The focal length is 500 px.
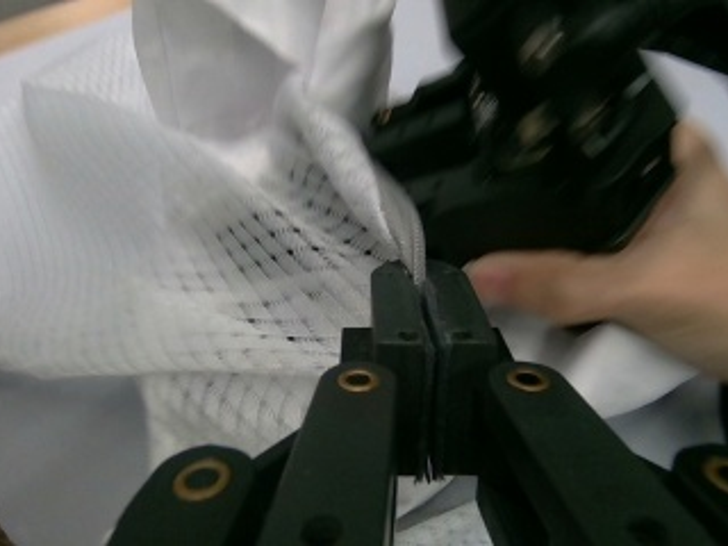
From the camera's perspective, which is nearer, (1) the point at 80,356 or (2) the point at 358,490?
(2) the point at 358,490

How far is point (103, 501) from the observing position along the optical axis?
17.7cm

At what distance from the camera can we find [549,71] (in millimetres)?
125

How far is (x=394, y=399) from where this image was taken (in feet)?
0.219

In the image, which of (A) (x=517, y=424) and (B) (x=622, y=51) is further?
(B) (x=622, y=51)

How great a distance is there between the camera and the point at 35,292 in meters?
0.196

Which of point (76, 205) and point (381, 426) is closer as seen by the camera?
point (381, 426)

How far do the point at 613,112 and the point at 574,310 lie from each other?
59 millimetres

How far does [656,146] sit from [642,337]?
0.059 m

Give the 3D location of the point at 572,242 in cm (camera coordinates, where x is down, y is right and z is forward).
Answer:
(-1.0, 6.5, 15.5)

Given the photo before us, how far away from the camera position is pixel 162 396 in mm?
176

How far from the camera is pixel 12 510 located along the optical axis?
174 mm

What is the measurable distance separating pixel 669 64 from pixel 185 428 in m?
0.418

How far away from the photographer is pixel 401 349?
0.252ft

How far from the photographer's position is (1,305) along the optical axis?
199 mm

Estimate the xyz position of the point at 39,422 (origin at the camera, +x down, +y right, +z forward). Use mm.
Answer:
(58, -127, 192)

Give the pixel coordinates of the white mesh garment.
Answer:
(226, 274)

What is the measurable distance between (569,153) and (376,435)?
110 mm
